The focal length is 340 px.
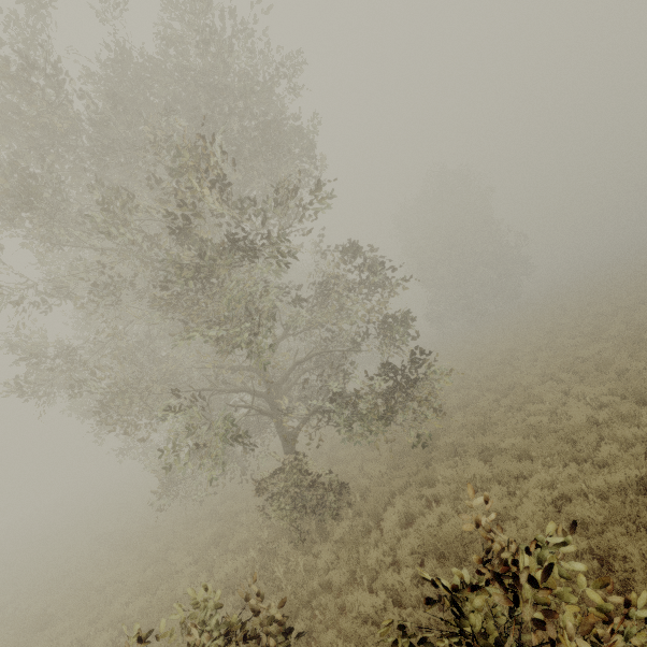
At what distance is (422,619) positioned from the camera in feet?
18.5

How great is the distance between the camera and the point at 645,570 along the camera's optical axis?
4812mm

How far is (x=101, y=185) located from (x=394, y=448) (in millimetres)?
12775

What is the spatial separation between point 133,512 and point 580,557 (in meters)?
25.2

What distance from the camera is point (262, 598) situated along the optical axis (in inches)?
159

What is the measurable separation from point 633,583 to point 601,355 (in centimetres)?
1220

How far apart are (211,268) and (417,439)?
7563 millimetres

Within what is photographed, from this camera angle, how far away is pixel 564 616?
8.06ft

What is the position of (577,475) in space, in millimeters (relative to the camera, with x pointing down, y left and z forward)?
(3422, -5718, 7650)

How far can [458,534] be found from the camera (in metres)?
7.26

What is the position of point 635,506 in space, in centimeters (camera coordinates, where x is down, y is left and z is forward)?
(335, -571, 620)

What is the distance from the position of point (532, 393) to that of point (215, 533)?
12.8m

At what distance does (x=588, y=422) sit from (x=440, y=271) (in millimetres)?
28106

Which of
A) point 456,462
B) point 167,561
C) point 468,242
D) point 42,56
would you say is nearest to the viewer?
point 42,56

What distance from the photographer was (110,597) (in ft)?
39.4

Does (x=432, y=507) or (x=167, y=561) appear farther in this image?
(x=167, y=561)

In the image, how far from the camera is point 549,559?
106 inches

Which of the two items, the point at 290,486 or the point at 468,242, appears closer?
the point at 290,486

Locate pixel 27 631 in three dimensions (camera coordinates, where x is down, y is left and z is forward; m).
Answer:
(10.80, 10.38, 12.16)

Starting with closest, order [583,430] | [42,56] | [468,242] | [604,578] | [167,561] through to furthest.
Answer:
[604,578] < [42,56] < [583,430] < [167,561] < [468,242]

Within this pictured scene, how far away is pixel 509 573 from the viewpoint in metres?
3.05
